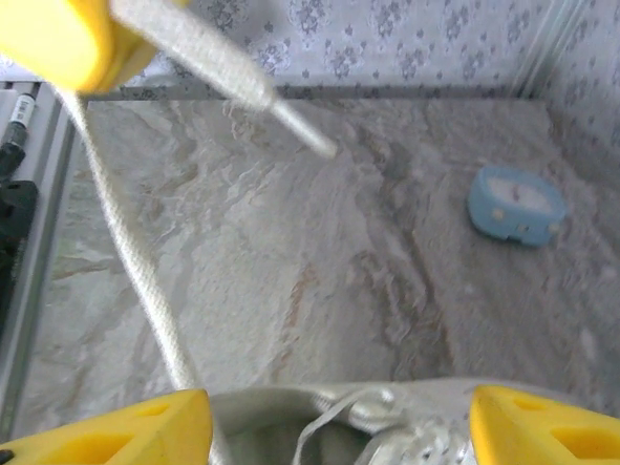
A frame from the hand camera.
Excluding the object nearer the left edge of the view, which one remains, the small blue clock at (514,205) or the shoe at (358,443)?
A) the shoe
B) the small blue clock
-> B
Which direction, right or left in the image, do you nudge the small blue clock at (514,205) to move it farther from the shoe at (358,443)?
A) right
B) left
-> A
If the photo were flipped upside down, which of the small blue clock at (514,205) or the shoe at (358,443) would end up nearer the bottom edge?
A) the shoe
B) the small blue clock
-> B
With a dark bar growing down from the image's top, would the shoe at (358,443) stay uncovered longer than the small blue clock at (514,205)?
A) yes
B) no
-> A
